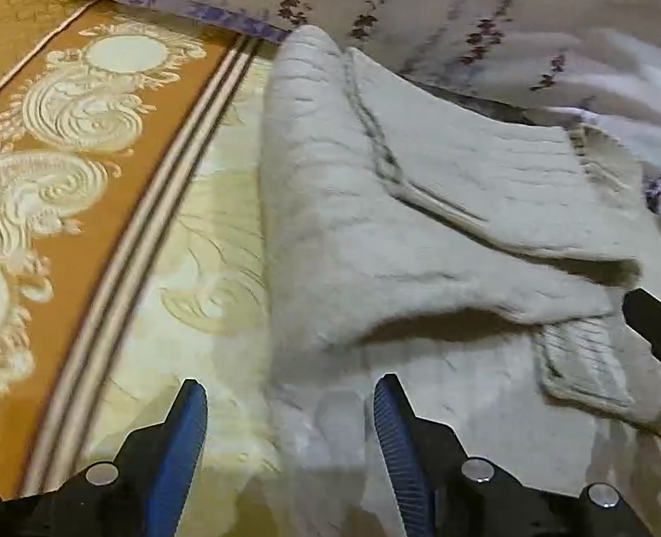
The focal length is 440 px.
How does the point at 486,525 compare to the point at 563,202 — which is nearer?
the point at 486,525

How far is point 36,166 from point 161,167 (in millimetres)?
50

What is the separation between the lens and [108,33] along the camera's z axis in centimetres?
18.7

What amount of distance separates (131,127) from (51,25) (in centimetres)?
10.2

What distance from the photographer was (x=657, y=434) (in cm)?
18.7

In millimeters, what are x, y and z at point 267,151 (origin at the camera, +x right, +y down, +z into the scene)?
(-21, -40, 145)

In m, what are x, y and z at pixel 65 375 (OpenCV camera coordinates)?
(-0.076, 0.031, 0.108)

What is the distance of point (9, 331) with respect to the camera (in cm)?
10.5

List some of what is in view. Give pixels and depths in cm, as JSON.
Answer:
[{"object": "grey sweater", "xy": [438, 213], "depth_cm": 14.7}]

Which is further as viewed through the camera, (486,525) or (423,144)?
(423,144)

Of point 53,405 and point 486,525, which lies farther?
point 53,405

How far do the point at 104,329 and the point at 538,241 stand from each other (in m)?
0.17

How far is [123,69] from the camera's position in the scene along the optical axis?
0.18 m

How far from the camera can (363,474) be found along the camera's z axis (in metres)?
0.12

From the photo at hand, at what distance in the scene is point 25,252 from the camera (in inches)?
4.67

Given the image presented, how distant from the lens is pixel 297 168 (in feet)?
0.43

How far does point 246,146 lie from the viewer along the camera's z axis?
0.578 ft

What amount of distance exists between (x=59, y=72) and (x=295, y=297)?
0.518 ft
